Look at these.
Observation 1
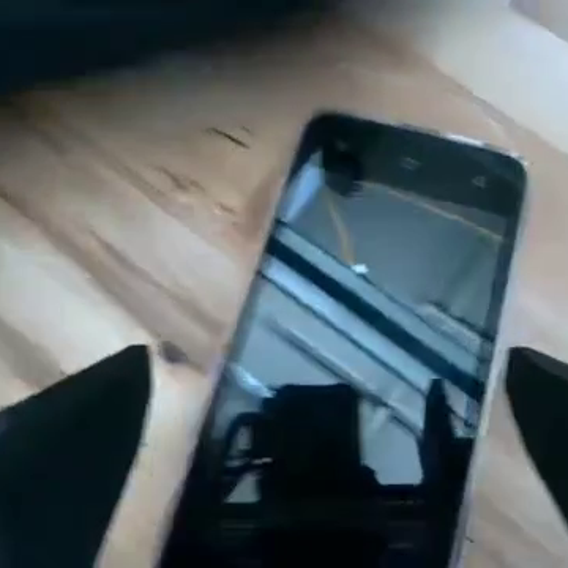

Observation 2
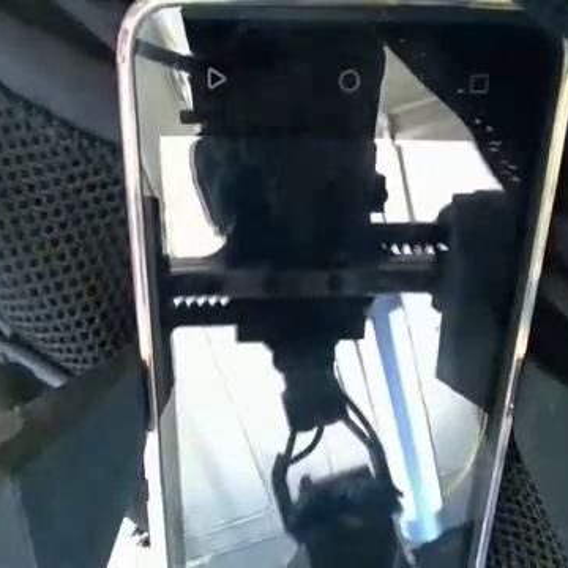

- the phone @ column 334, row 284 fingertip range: 25 mm.
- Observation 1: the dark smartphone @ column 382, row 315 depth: 161 mm.
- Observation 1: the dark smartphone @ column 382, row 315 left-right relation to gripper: Right.
